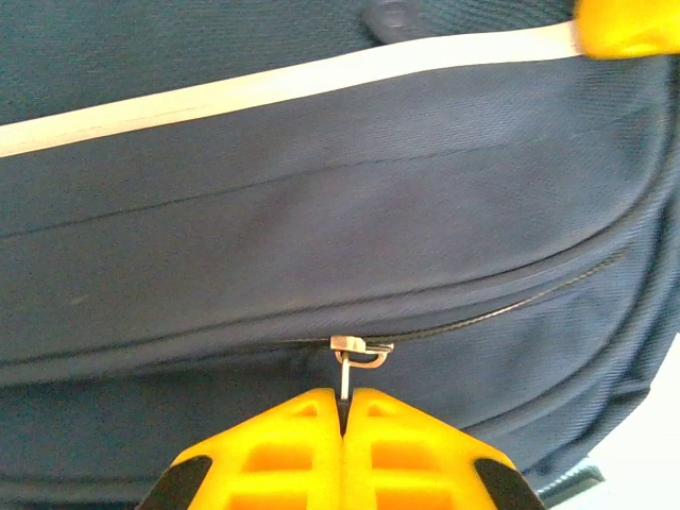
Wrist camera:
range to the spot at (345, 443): 0.068 m.
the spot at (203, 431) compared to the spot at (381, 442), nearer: The spot at (381, 442).
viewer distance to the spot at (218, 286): 0.106 m.
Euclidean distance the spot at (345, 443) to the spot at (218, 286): 0.055 m.
